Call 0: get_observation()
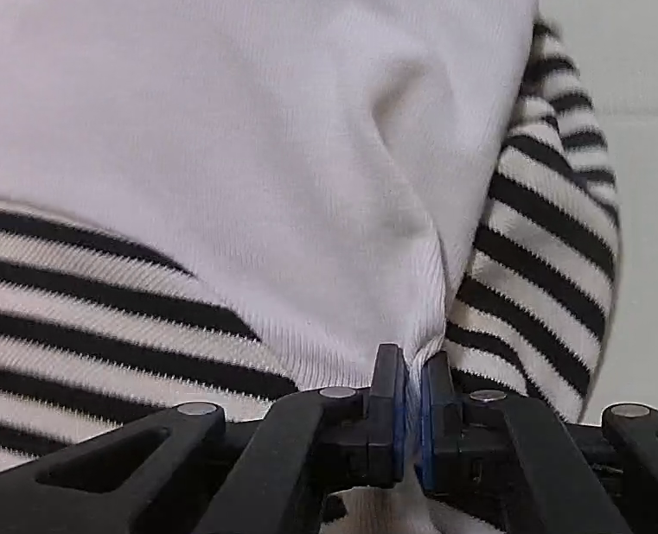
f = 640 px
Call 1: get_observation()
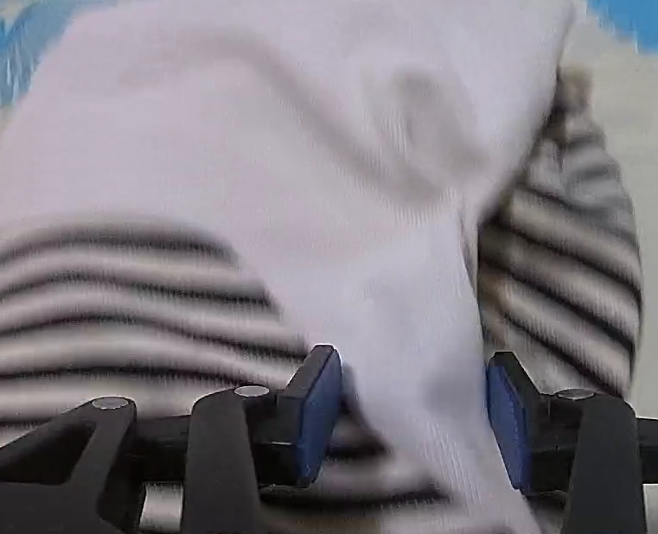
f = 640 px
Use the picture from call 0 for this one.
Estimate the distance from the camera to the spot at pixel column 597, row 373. 172 millimetres.
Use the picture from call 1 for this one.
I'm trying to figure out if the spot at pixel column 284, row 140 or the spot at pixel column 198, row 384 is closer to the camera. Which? The spot at pixel column 198, row 384, it seems.
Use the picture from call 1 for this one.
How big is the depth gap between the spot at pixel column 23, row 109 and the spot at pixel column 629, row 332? 81 millimetres farther.
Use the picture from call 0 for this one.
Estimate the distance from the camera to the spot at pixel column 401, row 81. The camera is 170 millimetres from the spot at pixel column 401, row 81.
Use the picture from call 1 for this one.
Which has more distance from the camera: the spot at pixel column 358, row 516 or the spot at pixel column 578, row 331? It would be the spot at pixel column 578, row 331.
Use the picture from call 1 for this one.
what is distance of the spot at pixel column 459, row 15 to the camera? 211 millimetres, roughly.
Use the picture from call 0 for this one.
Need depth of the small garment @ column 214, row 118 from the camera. It's roughly 172 millimetres from the lens.
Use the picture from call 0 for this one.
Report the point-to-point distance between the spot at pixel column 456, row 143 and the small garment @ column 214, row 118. It comes to 66 millimetres.
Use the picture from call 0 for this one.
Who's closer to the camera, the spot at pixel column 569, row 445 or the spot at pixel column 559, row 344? Going with the spot at pixel column 569, row 445.
